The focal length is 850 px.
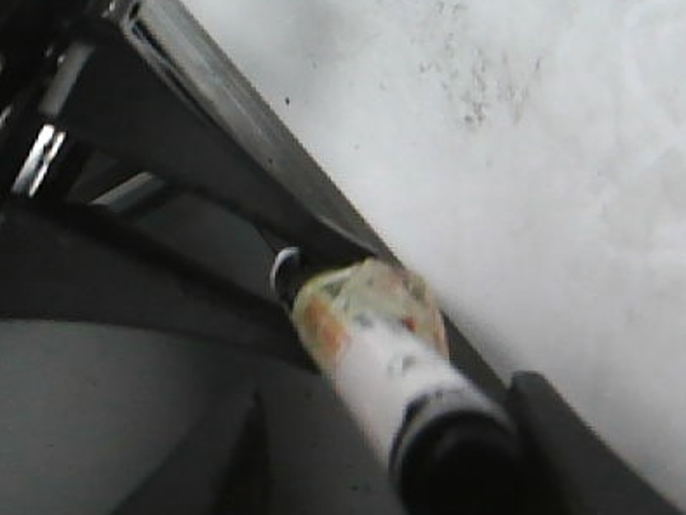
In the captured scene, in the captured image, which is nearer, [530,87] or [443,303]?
[530,87]

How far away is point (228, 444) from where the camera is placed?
9.4 cm

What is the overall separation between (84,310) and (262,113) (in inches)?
6.23

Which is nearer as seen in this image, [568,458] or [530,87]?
[568,458]

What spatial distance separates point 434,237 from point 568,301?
4.9cm

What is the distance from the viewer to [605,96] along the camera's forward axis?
21.0 centimetres

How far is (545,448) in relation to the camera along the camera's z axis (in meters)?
0.090

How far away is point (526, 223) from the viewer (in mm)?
232

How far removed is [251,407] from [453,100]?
0.161m

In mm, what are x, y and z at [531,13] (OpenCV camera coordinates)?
(50, -65, 222)

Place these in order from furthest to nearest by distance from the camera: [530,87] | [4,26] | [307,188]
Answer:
[307,188]
[530,87]
[4,26]

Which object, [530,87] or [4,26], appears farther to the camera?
[530,87]

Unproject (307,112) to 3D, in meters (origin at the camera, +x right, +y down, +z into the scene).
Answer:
(-0.012, -0.050, 0.293)

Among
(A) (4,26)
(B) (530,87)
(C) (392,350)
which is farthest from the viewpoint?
(B) (530,87)

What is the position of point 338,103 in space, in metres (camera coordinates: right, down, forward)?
(-0.001, -0.051, 0.281)

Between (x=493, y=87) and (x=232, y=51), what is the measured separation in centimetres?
12.4

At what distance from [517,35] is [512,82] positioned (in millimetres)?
13

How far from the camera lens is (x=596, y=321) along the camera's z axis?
0.221 meters

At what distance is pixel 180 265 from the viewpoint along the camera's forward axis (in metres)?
0.170

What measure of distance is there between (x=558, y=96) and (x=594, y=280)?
0.049 metres

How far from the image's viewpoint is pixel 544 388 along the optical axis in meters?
0.102

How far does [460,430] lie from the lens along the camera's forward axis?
95 mm

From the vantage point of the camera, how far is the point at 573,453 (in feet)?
0.290
